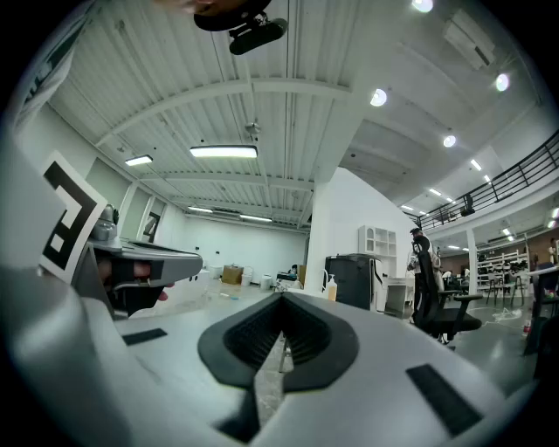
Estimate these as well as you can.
Question: how far away is the surface at <175, 271> from the camera in this shot
Answer: Roughly 0.11m.

Question: When you look at this picture and think about how far things are from the camera, which would you say is nearer, the surface at <350, 161> or the surface at <313, 146>?
Answer: The surface at <313, 146>.

Question: The surface at <208, 125> is how far from the surface at <350, 161>?
Answer: Roughly 5.83m.

Question: The surface at <208, 125> further away than the surface at <227, 223>?
Answer: Nope.

Question: how about the surface at <372, 180>, is it farther than 2.8m from the camera
Answer: Yep.

Question: Tell me how far it is between the surface at <372, 180> and the surface at <227, 223>.
Answer: Roughly 7.28m.

Question: How far is the surface at <351, 279> located from the surface at <313, 146>?
Answer: Roughly 1.95m.

